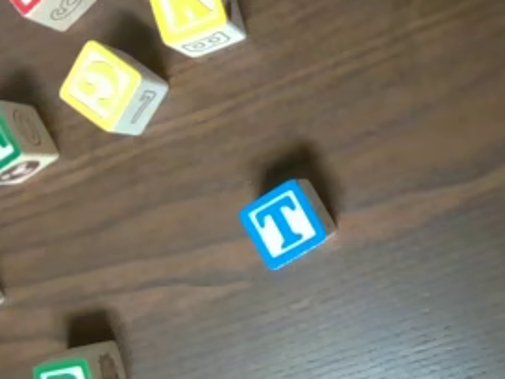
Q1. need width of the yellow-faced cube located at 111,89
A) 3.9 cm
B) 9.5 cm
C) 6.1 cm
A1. A

